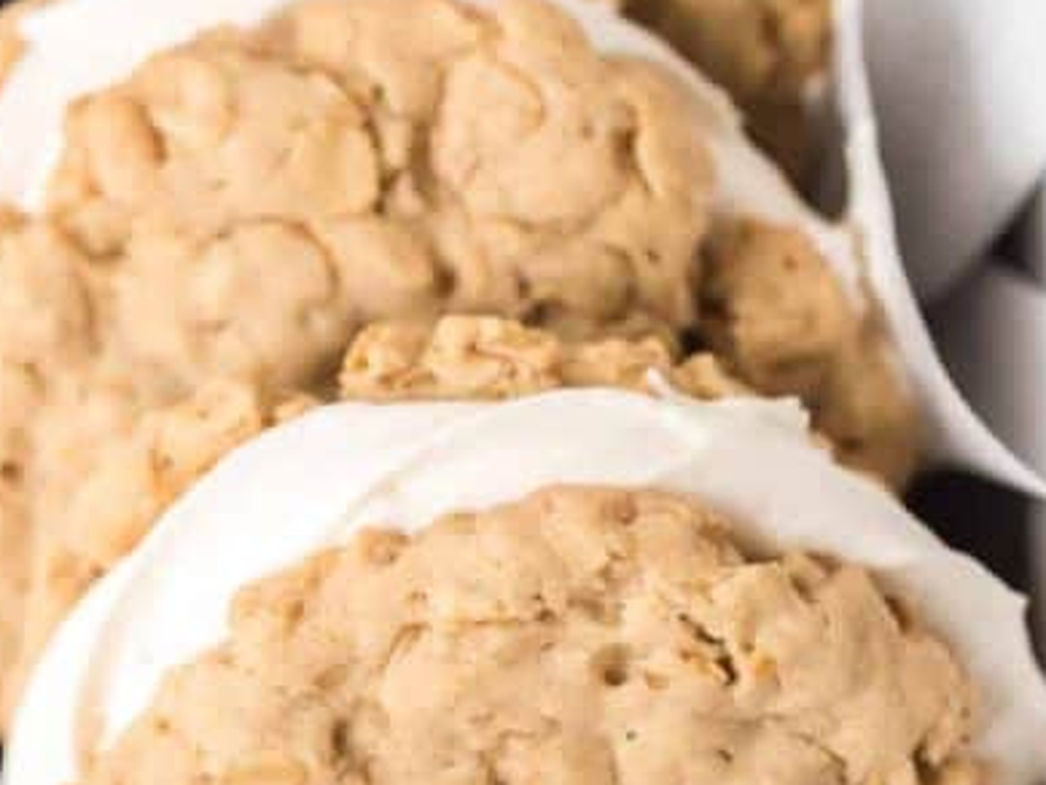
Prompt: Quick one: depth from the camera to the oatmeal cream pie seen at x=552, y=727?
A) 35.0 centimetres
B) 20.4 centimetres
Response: A) 35.0 centimetres

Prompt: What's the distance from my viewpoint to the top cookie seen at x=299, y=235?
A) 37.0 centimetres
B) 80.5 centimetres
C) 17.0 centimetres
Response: A) 37.0 centimetres

